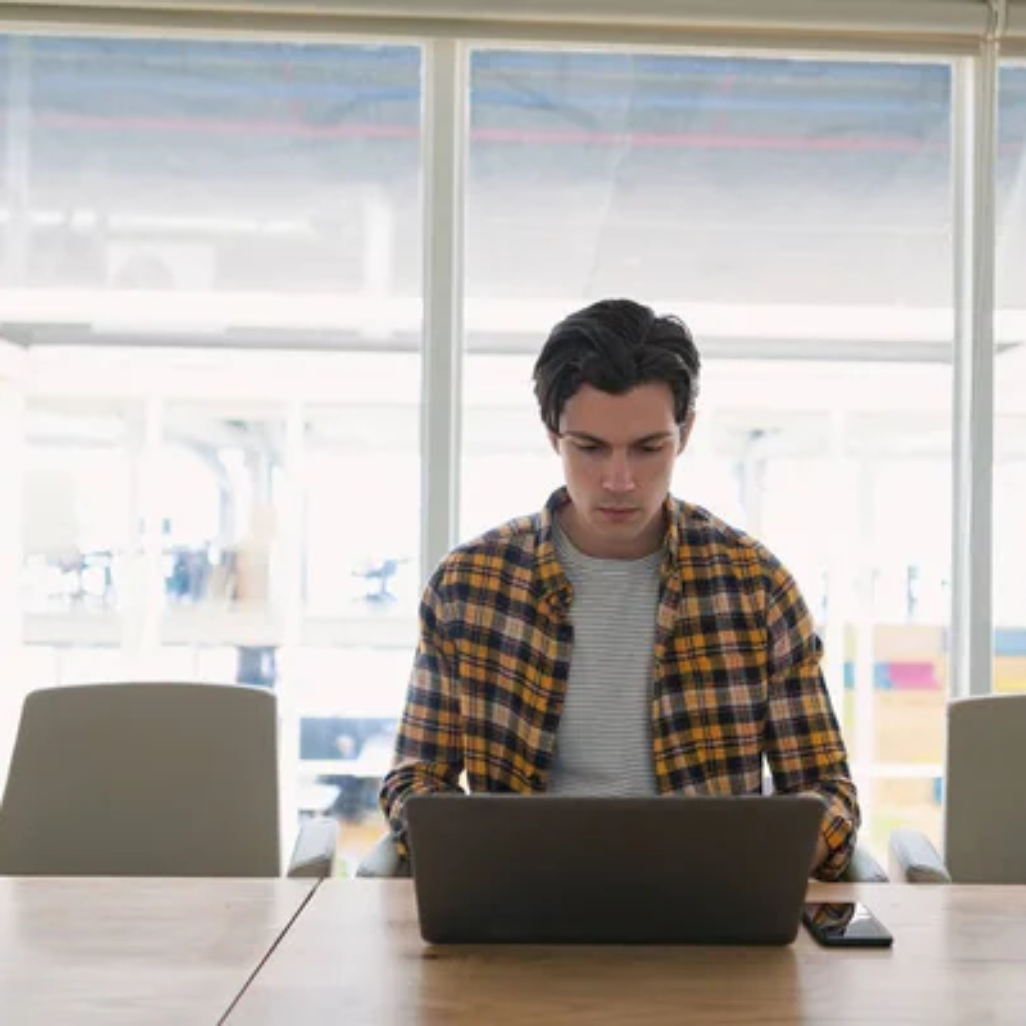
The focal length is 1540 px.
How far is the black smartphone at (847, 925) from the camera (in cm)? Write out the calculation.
Opposite edges: (803, 925), (884, 925)
Actual size across the line of sight ≈ 8.7 cm
Size in pixels = 884 − 803 = 81 px
Depth = focal length × actual size ÷ size in pixels = 1540 × 8.7 ÷ 81 = 165.4 cm
